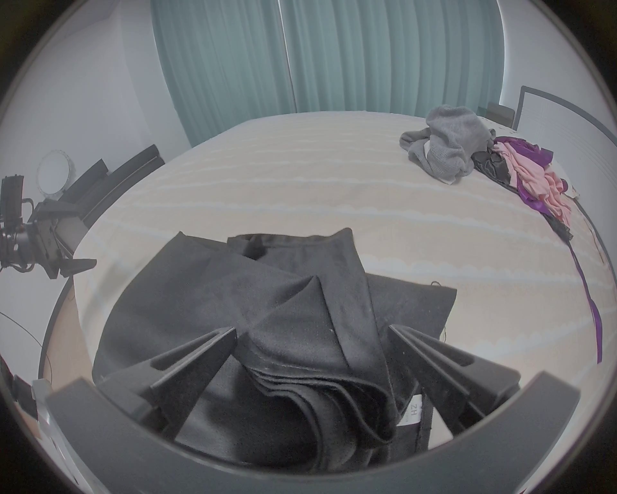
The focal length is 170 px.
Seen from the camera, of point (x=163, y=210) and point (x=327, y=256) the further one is point (x=163, y=210).
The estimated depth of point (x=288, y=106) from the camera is 120.6cm.
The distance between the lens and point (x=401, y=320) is 9.9cm.
